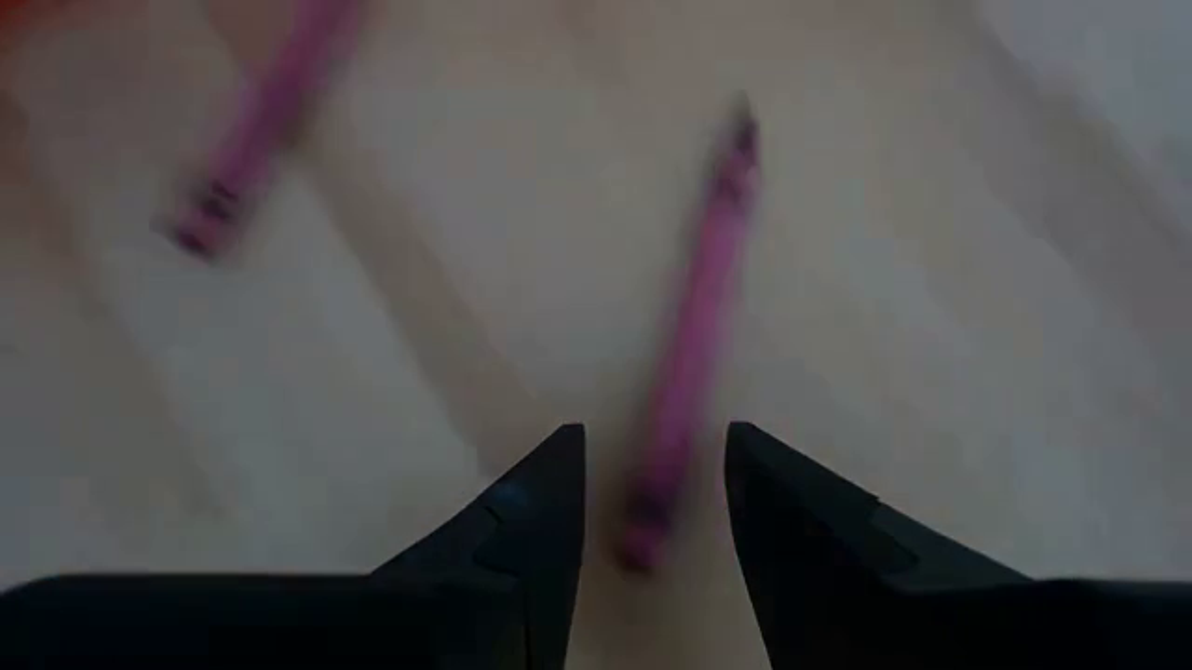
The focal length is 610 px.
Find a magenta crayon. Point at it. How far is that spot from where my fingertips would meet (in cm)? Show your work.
Where the fingertips would meet: at (661, 440), depth: about 10.9 cm
Magenta crayon: at (680, 393), depth: about 11.5 cm
Forward = object depth - fingertip depth = 11.5 - 10.9 = 0.6 cm
Right of the fingertips: about 0.4 cm
Down from the fingertips: about -0.8 cm
Total distance = sqrt(forward^2 + right^2 + down^2) = sqrt(0.6^2 + 0.4^2 + (-0.8)^2) = 1.1 cm
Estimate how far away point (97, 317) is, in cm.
12.3
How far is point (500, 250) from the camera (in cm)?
12.3
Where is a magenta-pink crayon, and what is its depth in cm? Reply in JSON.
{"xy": [209, 224], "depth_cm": 12.5}
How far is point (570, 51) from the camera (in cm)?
12.9
